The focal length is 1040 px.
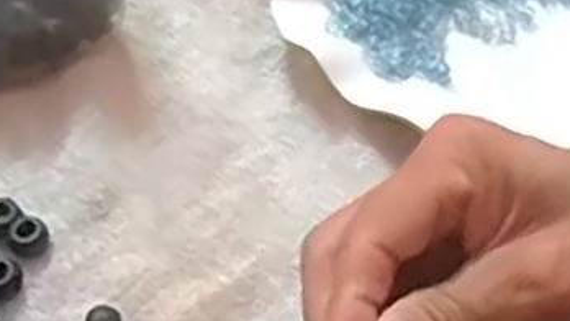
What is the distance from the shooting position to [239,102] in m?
0.451

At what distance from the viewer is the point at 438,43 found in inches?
18.29

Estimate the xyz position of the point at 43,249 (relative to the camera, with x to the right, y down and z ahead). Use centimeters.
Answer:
(-9.4, 3.4, 40.6)

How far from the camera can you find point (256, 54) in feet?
1.524

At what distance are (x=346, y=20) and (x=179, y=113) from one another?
84 mm

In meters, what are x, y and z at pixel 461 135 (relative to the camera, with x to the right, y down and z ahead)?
(0.053, -0.008, 0.315)

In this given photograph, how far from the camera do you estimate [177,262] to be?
408mm

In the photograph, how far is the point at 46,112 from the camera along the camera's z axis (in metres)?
0.442

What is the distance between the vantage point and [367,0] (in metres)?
0.462

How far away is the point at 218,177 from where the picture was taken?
430 mm

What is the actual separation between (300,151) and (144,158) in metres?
0.065

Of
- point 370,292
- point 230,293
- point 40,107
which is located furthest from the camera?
point 40,107

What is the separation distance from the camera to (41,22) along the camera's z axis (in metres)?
0.427

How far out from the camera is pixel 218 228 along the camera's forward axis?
1.370ft

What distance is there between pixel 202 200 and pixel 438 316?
143 millimetres

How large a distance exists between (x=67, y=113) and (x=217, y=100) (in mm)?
64

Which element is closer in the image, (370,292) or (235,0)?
(370,292)

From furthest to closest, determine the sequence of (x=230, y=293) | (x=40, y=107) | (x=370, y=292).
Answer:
(x=40, y=107) → (x=230, y=293) → (x=370, y=292)

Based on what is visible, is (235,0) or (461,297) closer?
(461,297)

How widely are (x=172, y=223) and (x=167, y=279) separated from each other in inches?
1.00

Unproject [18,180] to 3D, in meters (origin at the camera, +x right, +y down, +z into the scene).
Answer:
(-0.108, 0.008, 0.425)

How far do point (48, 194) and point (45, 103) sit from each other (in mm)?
44

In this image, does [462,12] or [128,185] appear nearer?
[128,185]
